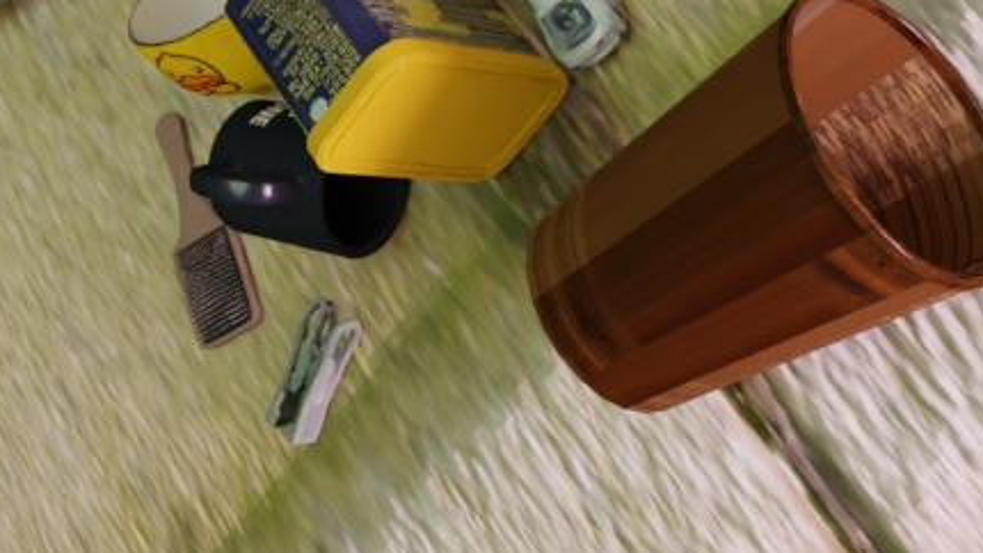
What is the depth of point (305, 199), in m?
1.022
